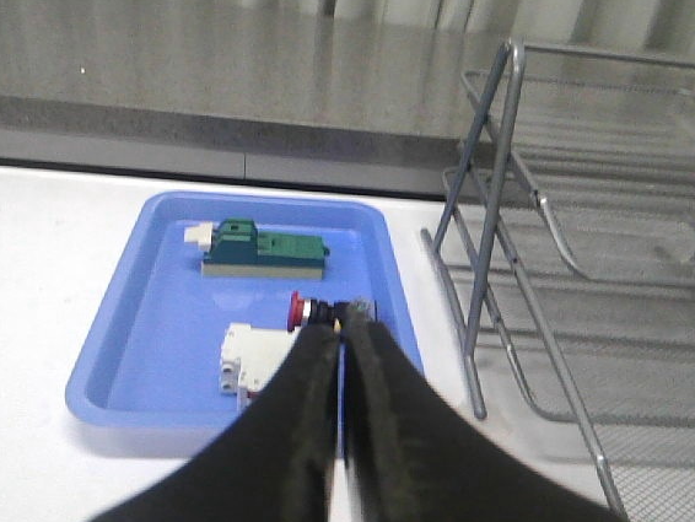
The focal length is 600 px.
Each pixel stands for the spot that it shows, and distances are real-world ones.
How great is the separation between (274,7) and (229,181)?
60.2 cm

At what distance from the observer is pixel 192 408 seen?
458mm

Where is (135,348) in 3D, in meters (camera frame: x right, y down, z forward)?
(-0.174, 0.071, 0.500)

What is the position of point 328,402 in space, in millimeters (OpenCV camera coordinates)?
(-3, 22, 94)

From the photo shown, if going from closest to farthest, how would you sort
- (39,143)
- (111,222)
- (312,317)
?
(312,317), (111,222), (39,143)

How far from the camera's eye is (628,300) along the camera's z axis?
2.015ft

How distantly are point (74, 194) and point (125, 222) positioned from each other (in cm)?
8.6

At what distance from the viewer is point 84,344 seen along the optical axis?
18.11 inches

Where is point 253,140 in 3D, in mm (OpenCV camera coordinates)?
(-113, -145, 717)

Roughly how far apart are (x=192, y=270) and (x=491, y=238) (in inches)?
11.47

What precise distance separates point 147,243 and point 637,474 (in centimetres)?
46.5

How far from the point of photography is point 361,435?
0.091 m

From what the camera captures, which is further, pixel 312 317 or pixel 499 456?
pixel 312 317

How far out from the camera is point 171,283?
1.891 feet

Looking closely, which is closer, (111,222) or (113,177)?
(111,222)

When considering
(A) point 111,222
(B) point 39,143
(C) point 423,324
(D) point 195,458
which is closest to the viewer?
(D) point 195,458

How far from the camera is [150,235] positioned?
605 millimetres

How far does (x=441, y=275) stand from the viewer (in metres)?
0.617

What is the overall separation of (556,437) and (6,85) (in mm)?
689

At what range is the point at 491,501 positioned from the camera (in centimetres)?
6.3

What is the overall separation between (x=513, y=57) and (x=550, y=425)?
0.953 feet

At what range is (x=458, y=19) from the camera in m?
1.203

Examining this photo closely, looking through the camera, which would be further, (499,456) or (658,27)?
(658,27)
